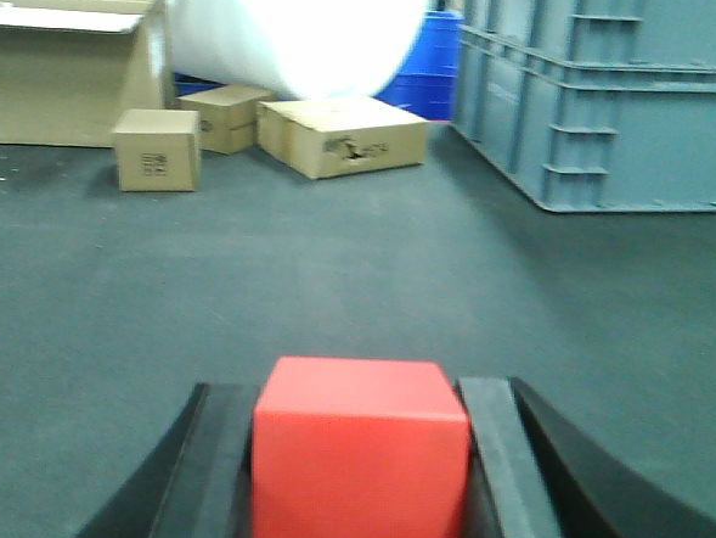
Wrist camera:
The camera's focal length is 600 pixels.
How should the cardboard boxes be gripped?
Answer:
Gently, to avoid crushing them.
Range to the point at <401, 407>?
Answer:
9.5 centimetres
How far back from the block at <361, 474> is the point at <626, 318> along the optical axis?
Answer:
58.1 centimetres
Checking: how far is the point at <474, 269> from my camera right now?
Answer:
76.4 centimetres
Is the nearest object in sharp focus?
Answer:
No, the nearest object looks soft and blurry.
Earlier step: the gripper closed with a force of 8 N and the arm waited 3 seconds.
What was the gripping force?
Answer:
The gripping force was 8 N.
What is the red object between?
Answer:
The red object is between the gripper's two dark fingers.
